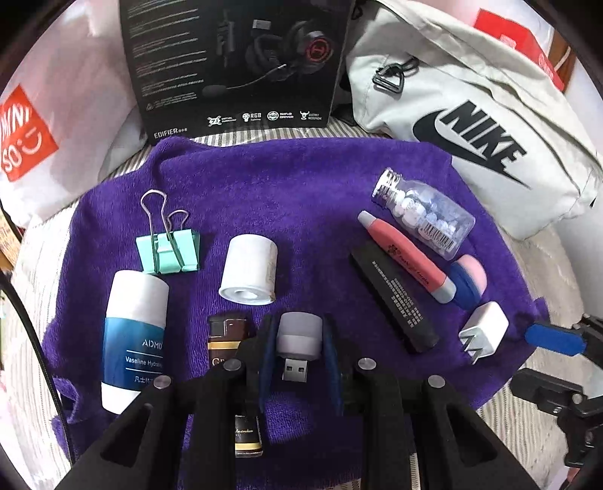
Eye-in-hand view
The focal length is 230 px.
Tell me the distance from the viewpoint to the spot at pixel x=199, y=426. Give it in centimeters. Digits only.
4.8
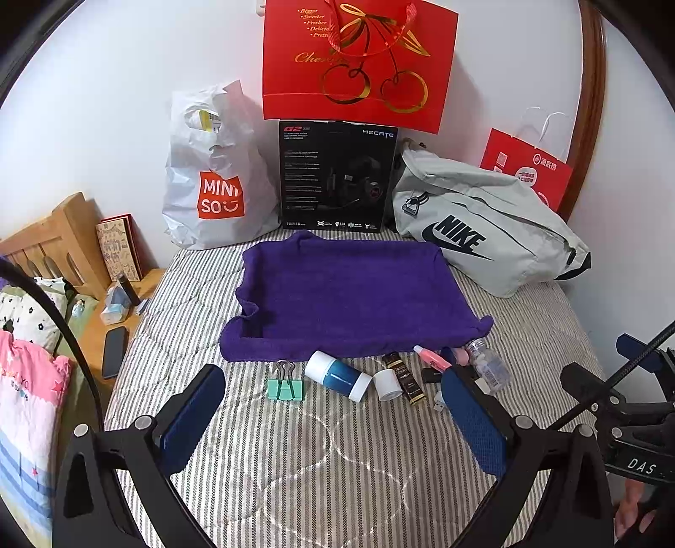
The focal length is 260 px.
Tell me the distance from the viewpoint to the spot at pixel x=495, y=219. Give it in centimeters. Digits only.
37.8
